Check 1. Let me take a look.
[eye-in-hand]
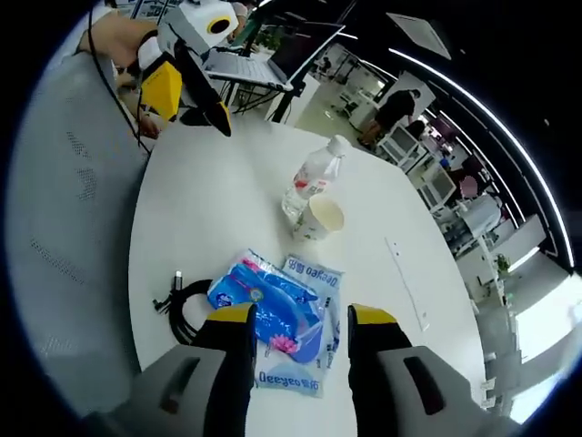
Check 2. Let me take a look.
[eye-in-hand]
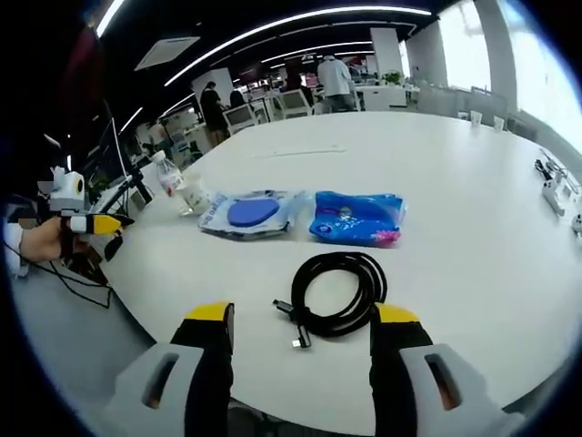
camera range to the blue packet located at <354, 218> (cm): 28
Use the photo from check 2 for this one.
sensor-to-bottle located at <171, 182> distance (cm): 37
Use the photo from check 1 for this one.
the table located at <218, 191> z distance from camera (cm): 33
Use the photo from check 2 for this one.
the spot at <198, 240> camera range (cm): 34
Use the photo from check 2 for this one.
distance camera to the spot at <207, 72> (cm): 380
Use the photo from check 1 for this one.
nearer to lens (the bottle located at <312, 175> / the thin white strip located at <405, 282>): bottle
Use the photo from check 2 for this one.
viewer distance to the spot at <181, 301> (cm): 24
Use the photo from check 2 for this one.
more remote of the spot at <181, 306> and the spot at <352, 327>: spot at <181, 306>
